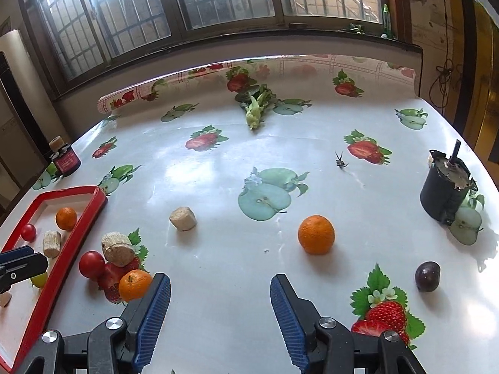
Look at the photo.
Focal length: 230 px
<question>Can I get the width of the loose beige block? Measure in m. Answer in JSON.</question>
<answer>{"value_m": 0.026}</answer>
